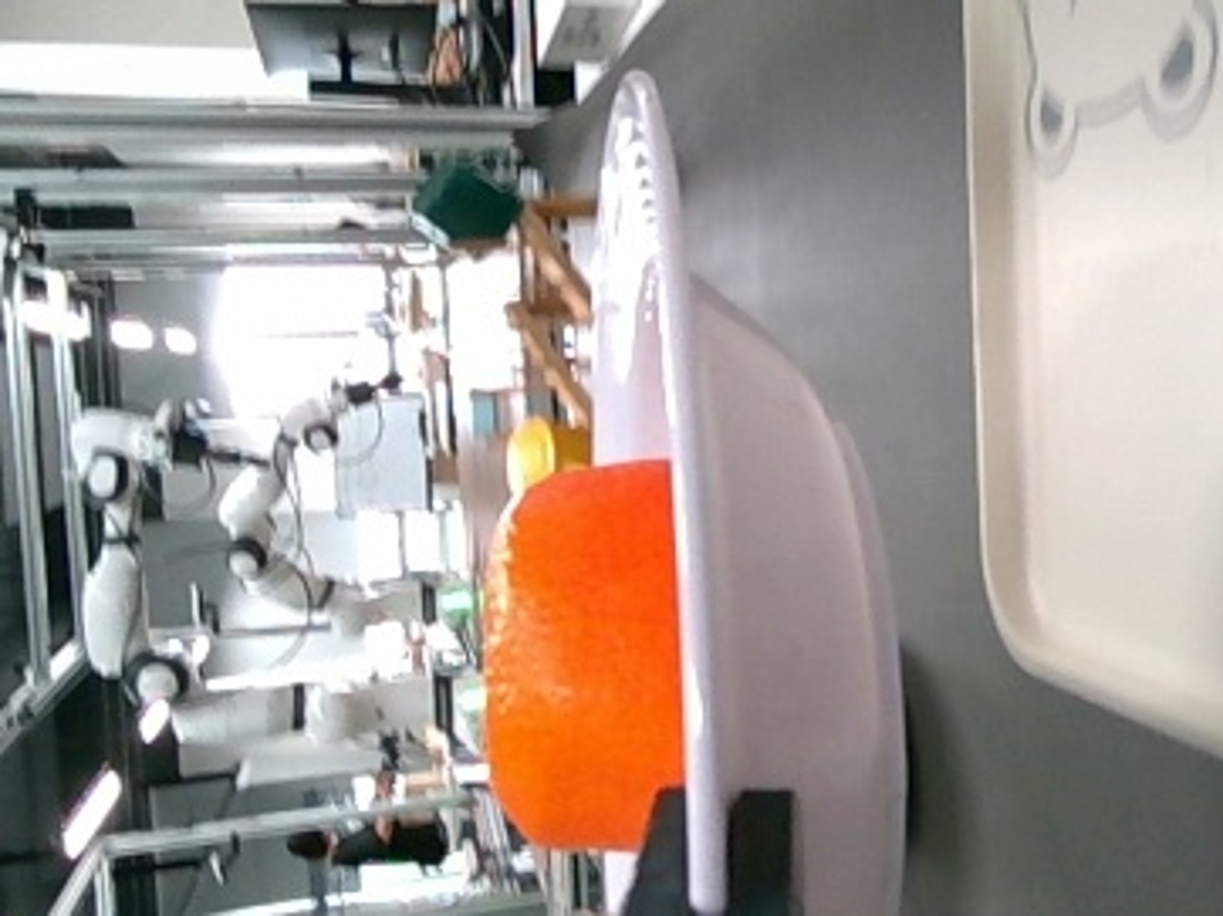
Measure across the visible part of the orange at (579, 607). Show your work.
Real span ~ 6.0 cm
Endpoints: (575, 470), (588, 848)
Span in pixels = sqrt((588 - 575)**2 + (848 - 470)**2) = 378 px
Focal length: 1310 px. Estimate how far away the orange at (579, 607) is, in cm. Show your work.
Depth = focal length * real span / span in pixels = 1310 * 6.0 / 378 = 20.8 cm
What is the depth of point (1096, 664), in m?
0.392
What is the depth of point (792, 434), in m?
0.176
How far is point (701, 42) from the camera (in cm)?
85.3
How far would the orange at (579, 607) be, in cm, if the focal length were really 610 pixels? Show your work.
Depth = focal length * real span / span in pixels = 610 * 6.0 / 378 = 9.7 cm
